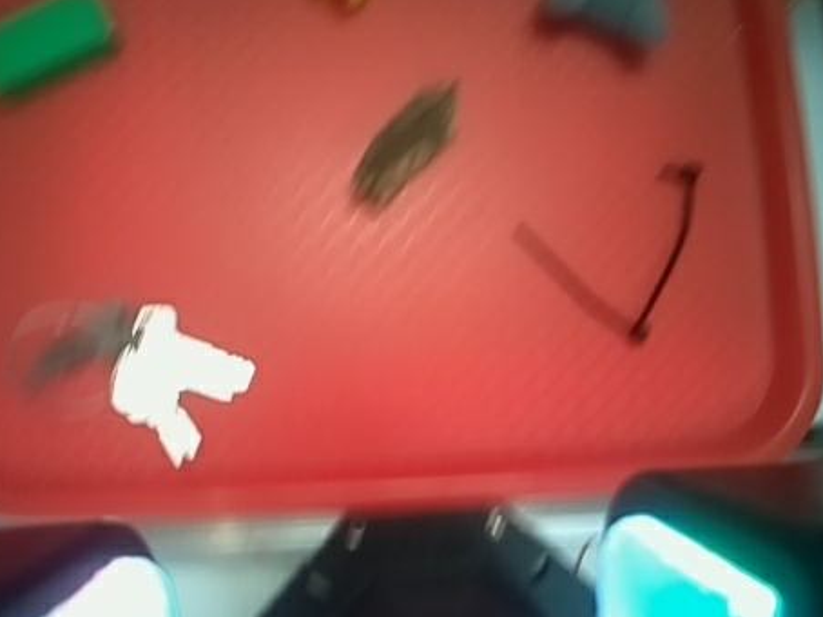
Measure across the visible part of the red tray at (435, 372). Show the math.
Real size ≈ 22.2 cm
Edges: (357, 13), (357, 507)
Size in the image = 507 - 13 = 494 px
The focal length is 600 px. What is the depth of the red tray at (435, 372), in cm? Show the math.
Depth = focal length · real size / size in the image = 600 · 22.2 / 494 = 27.0 cm
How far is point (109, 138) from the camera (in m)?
0.26
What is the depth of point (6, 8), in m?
0.26
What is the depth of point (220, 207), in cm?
26.5
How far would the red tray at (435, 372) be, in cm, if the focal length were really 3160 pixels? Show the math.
Depth = focal length · real size / size in the image = 3160 · 22.2 / 494 = 142.0 cm
